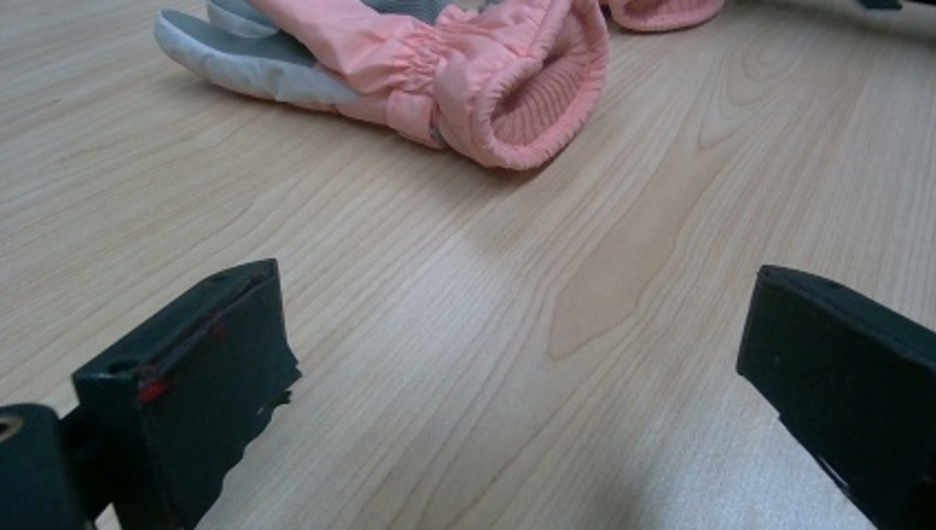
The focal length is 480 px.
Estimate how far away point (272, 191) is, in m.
0.193
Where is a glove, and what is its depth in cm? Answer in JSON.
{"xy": [482, 82], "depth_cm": 16.9}
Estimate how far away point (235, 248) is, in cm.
17.2
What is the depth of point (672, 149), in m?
0.208
